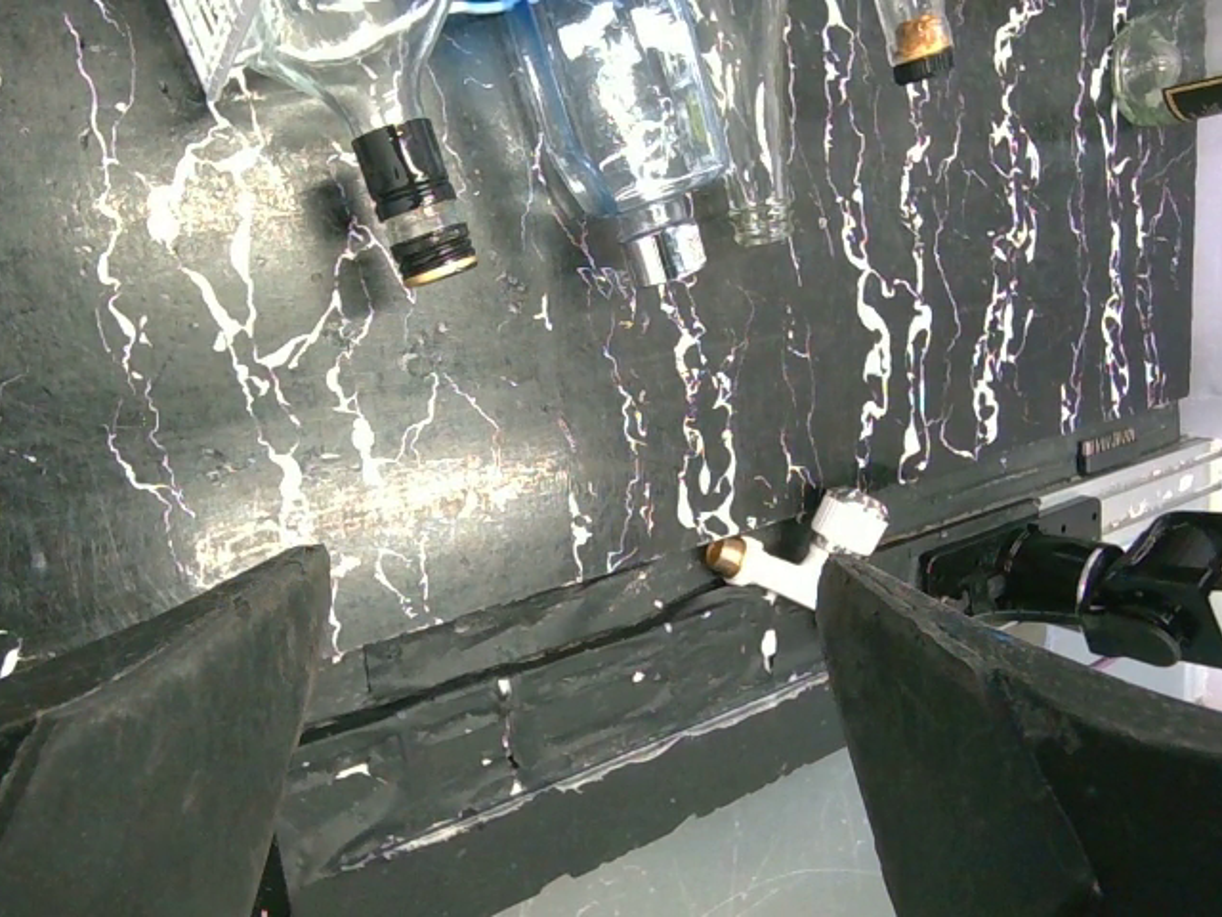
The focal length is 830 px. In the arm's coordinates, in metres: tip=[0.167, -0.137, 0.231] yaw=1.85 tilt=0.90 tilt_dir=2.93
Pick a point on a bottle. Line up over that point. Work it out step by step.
Bottle: pixel (617, 86)
Going straight down, the gripper lands at: (302, 457)
Gap right in the image ≈ 0.103 m
Gap up in the image ≈ 0.140 m
Image right, in the arm's axes = (cos(yaw), sin(yaw)) = (cos(1.85), sin(1.85)) = (-0.276, 0.961)
Image up, in the arm's axes = (-sin(yaw), cos(yaw)) = (-0.961, -0.276)
Move = gap right * image right + gap up * image up = 0.103 * (-0.276, 0.961) + 0.140 * (-0.961, -0.276) = (-0.163, 0.060) m
Goal = tip + move = (0.167, -0.137) + (-0.163, 0.060) = (0.004, -0.077) m
Distance to move = sqrt((-0.163)^2 + 0.060^2) = 0.174 m
Lined up already (within 0.02 m)? 0.174 >= 0.02, so no
